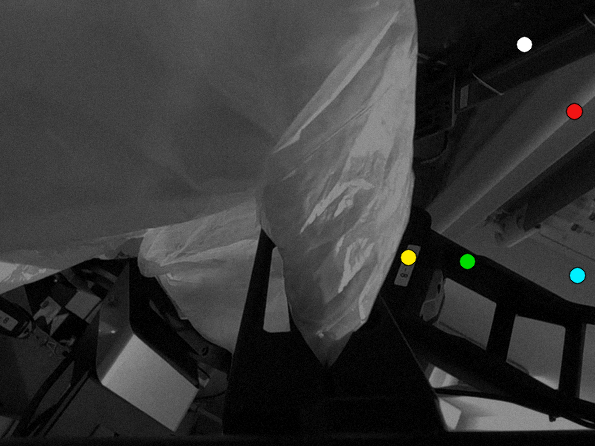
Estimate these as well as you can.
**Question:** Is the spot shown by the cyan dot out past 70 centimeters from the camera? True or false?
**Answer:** true

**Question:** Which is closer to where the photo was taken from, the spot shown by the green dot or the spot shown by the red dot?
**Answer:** spot shown by the green dot

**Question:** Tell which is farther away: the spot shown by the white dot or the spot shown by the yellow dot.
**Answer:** spot shown by the white dot

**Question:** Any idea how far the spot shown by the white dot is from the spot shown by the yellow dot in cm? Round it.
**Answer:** 30

